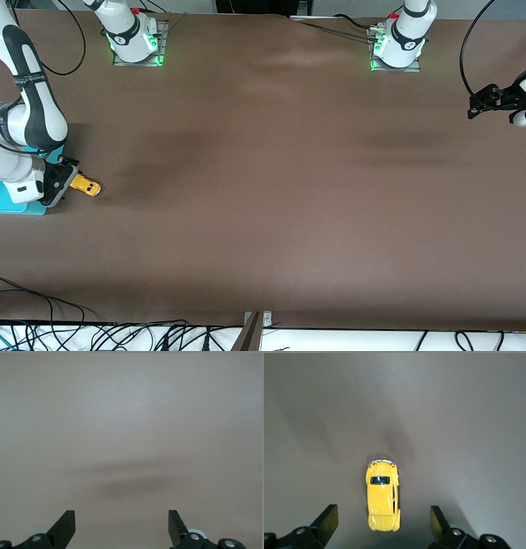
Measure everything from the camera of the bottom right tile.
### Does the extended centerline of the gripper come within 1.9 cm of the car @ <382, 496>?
Yep.

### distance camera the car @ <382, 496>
20.9 cm.

